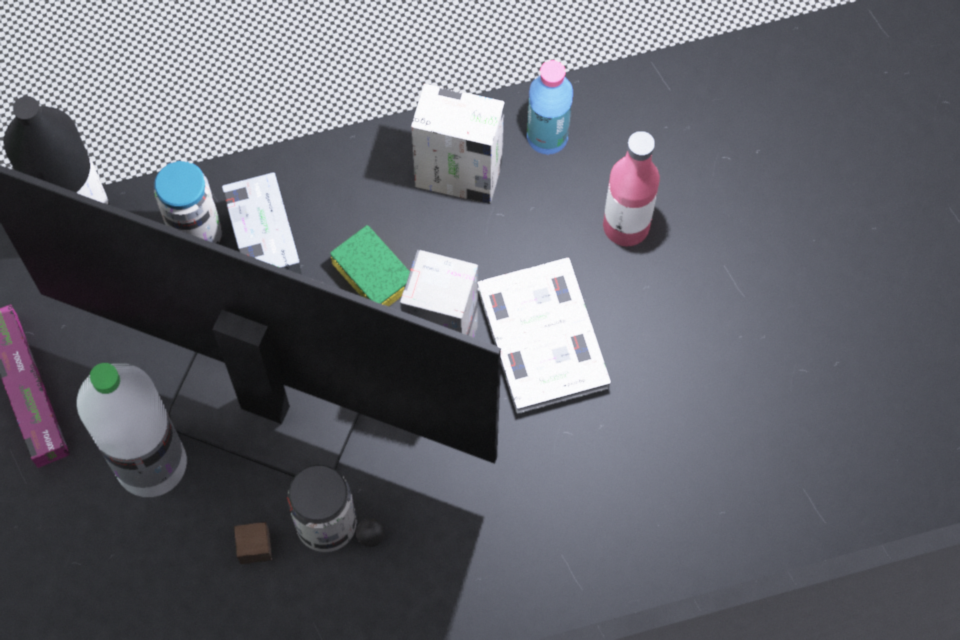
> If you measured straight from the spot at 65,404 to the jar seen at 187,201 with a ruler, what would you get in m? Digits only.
0.30
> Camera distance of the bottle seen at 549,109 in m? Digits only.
2.32
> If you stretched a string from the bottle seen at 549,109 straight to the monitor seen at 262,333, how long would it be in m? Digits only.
0.51
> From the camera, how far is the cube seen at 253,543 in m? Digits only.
2.20
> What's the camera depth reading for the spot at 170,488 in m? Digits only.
2.26
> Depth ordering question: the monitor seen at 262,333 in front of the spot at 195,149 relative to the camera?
Yep.
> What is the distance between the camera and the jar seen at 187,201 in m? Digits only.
2.24
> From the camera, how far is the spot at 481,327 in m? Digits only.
2.34
